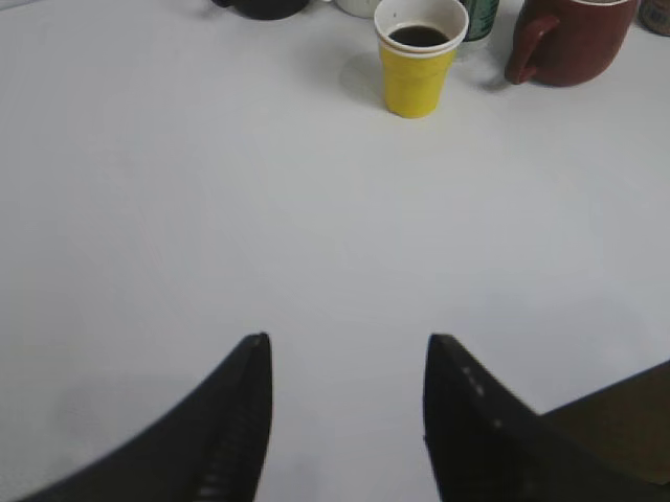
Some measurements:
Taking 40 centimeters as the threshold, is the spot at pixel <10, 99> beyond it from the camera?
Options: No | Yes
Yes
